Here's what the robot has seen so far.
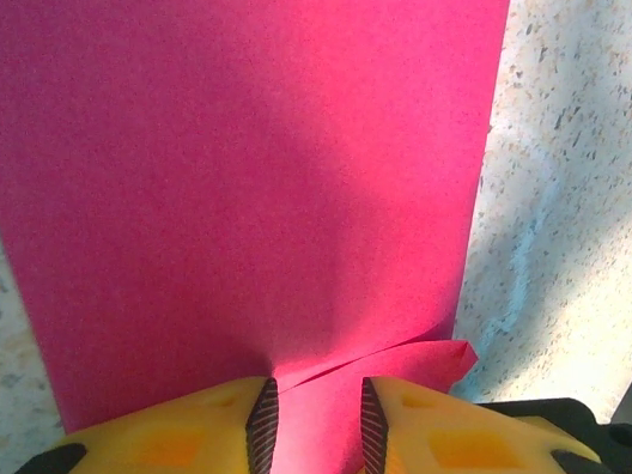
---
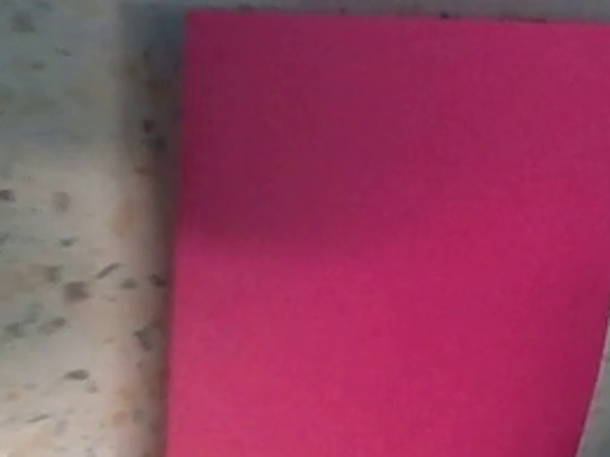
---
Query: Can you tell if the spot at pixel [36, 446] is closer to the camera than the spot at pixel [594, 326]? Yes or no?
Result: Yes.
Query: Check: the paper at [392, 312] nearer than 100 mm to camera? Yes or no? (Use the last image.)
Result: No.
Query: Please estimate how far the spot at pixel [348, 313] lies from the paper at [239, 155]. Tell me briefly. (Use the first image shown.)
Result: Just about 46 mm.
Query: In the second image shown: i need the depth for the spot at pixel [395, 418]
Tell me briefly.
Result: 153 mm.
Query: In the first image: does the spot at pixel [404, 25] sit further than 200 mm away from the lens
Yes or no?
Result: No.
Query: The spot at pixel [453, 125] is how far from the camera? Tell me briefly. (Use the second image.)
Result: Roughly 143 mm.
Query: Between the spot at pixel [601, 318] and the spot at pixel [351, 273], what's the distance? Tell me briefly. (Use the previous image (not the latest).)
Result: Roughly 199 mm in a straight line.
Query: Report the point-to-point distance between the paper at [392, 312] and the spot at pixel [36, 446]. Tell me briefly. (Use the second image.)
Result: Approximately 58 mm.
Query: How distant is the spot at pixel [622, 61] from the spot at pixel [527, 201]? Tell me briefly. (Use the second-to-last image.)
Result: Just about 53 mm.
